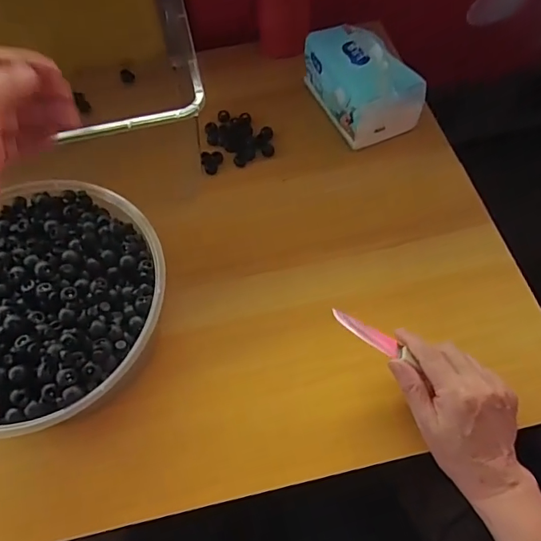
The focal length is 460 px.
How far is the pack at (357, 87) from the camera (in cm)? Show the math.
Opposite edges: (327, 28), (402, 134)
Actual span ≈ 16.2 cm
Apparent span = √((402 - 327)² + (134 - 28)²) = 130 px
Distance = focal length × actual span / apparent span = 460 × 16.2 / 130 = 57.3 cm
